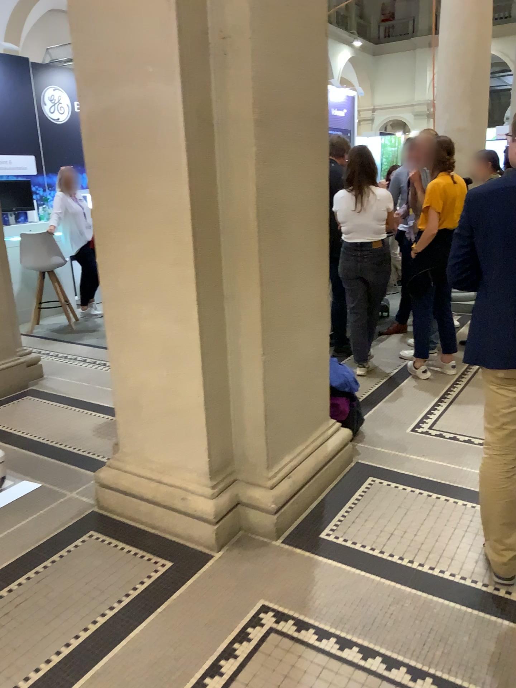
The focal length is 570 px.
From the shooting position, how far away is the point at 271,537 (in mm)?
2445

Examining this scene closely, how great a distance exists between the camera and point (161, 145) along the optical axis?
84.6 inches

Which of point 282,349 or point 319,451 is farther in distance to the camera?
point 319,451

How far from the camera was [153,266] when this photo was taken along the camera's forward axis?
2.31m

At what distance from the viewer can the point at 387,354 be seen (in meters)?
4.95

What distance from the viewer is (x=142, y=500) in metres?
2.58

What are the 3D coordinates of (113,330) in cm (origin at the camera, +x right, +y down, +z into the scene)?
(-65, -5, 254)

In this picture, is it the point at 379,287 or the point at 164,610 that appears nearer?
the point at 164,610

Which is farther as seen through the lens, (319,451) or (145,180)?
(319,451)

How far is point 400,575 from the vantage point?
220 centimetres

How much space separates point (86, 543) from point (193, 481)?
54 centimetres

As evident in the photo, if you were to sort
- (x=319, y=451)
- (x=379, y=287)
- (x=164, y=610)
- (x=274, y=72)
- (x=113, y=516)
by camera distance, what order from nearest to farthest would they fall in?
(x=164, y=610)
(x=274, y=72)
(x=113, y=516)
(x=319, y=451)
(x=379, y=287)

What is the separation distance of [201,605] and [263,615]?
235 mm

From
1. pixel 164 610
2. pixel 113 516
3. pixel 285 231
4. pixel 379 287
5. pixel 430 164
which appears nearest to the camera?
pixel 164 610

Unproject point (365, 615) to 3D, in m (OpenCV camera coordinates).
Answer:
(0.37, 0.96, 2.00)

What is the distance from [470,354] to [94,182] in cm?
164

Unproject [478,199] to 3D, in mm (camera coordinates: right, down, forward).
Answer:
(764, -498, 1994)

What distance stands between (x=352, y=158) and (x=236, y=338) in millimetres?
2217

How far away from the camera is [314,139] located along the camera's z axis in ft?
8.32

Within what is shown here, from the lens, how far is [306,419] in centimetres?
282

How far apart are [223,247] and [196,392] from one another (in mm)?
605

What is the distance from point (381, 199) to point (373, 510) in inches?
92.1

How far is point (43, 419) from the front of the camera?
3857 millimetres
